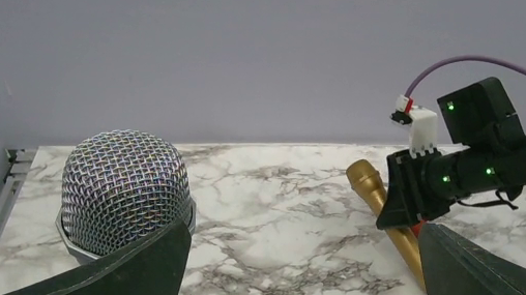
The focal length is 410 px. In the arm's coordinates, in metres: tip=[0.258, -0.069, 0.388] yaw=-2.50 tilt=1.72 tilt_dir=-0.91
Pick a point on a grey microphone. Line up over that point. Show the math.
Grey microphone: at (126, 186)
Spot straight below the gripper: below the picture
Offset right in the picture: about -0.061 m
Offset up in the picture: about 0.000 m
Picture right, in the arm's axes = (cos(yaw), sin(yaw)) = (cos(-2.50), sin(-2.50)) = (-0.801, -0.598)
Picture up, in the arm's axes = (-sin(yaw), cos(yaw)) = (0.598, -0.801)
Move = offset right * picture right + offset up * picture up = -0.061 * (-0.801, -0.598) + 0.000 * (0.598, -0.801) = (0.049, 0.036) m
Goal = tip + move = (0.258, -0.069) + (0.049, 0.036) = (0.307, -0.033) m
Distance to move = sqrt(0.049^2 + 0.036^2) = 0.061 m
Lined up before the move (within 0.02 m)? 0.061 >= 0.02, so no
